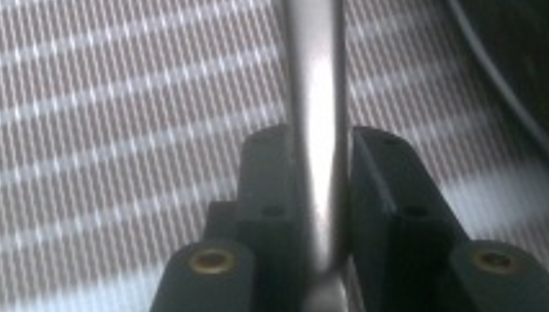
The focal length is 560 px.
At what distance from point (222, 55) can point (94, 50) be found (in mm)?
28

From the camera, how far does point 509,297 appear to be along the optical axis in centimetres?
6.4

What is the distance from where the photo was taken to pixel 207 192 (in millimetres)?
113

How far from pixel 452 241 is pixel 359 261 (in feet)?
0.058

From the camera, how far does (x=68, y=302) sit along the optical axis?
0.106 metres

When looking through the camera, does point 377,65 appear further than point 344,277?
Yes

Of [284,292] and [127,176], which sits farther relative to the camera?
[127,176]

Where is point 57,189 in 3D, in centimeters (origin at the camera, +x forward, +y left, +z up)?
(11.1, 4.3, -0.7)

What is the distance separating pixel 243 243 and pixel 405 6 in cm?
7.6

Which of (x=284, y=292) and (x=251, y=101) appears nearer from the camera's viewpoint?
(x=284, y=292)

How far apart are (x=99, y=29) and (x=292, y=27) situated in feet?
0.144

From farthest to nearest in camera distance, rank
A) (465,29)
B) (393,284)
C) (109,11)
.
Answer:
(109,11), (465,29), (393,284)

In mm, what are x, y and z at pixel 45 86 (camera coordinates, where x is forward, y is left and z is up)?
(116, 48, 15)

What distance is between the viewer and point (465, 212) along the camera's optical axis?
115 mm

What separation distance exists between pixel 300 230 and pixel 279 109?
0.085 ft

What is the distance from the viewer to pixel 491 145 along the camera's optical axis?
0.391 feet

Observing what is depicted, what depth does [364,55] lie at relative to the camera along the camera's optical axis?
0.122 metres

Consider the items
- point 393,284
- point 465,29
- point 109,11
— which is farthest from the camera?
point 109,11

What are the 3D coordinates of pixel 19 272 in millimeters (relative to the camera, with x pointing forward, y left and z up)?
(107, 49, -22)

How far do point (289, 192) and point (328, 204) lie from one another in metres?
0.013

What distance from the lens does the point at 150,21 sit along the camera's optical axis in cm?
12.1

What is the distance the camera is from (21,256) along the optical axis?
107 mm

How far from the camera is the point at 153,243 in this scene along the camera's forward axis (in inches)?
4.31
